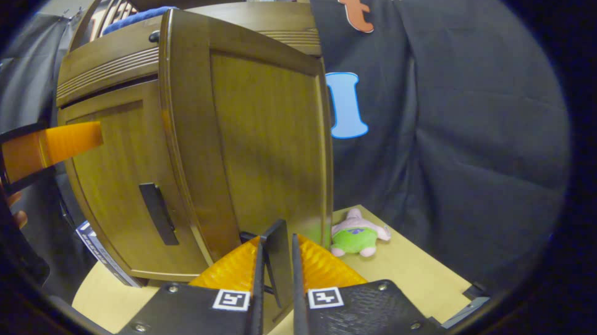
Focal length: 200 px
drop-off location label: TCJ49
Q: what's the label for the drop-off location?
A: the drop-off location label is TCJ49.
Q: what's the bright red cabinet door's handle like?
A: the cabinet door is brown wood, not bright red, and its handle is a dark bar.
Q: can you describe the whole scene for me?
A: a brown wooden cabinet stands on a pale yellowish surface, with a gripper reaching toward it from the bottom of the view. a pink and green stuffed toy sits to the right of the cabinet. dark fabric hangs in the background with an orange and a blue letter-like shape on it.
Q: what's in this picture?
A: a gripper with orange fingers is in front of a wooden cabinet, with a small soft toy nearby and dark cloth hanging behind.
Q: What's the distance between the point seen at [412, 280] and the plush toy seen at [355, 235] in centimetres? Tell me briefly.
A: Just about 24.9 cm.
